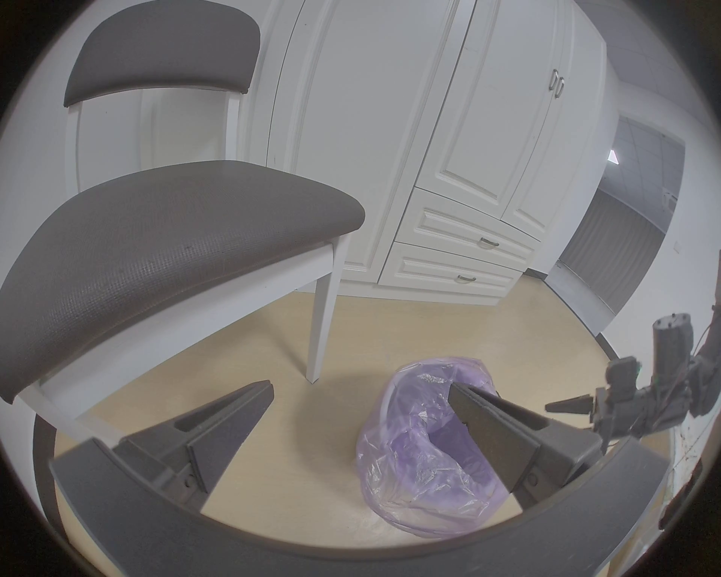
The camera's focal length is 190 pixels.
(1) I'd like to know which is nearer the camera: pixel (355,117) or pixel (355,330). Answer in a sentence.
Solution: That would be pixel (355,117).
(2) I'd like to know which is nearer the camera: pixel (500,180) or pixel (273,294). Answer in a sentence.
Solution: That would be pixel (273,294).
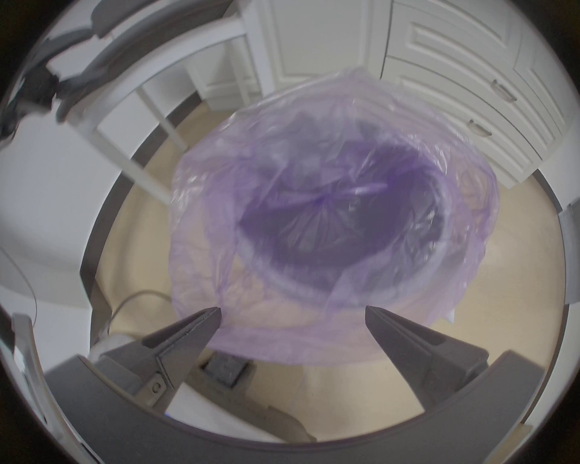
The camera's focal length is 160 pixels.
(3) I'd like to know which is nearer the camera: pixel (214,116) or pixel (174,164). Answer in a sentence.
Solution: That would be pixel (174,164).
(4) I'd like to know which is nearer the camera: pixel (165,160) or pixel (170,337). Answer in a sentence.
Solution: That would be pixel (170,337).
